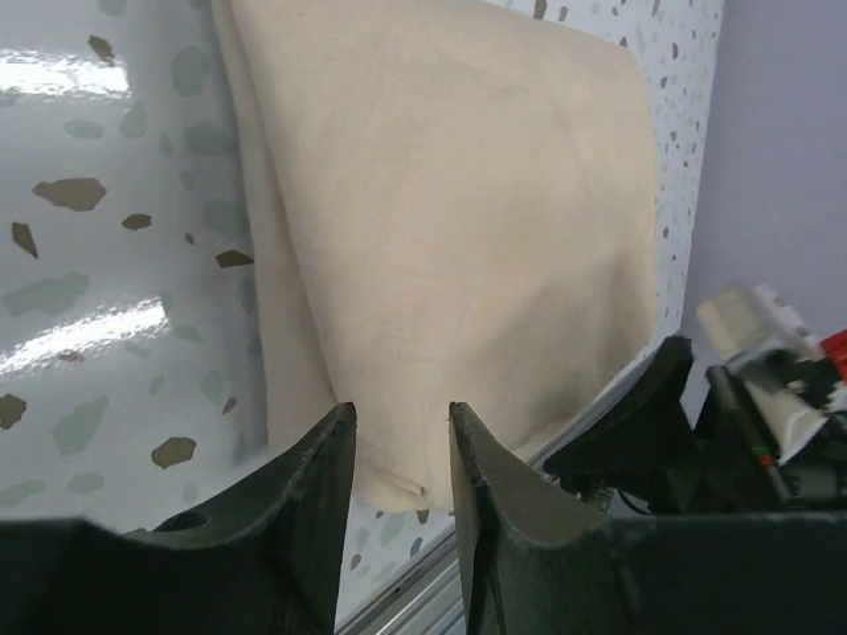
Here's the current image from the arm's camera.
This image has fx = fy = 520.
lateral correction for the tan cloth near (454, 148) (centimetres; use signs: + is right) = 1.9
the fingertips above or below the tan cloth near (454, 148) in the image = below
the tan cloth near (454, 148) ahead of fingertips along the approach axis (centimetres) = 13.6
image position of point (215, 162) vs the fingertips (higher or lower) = higher
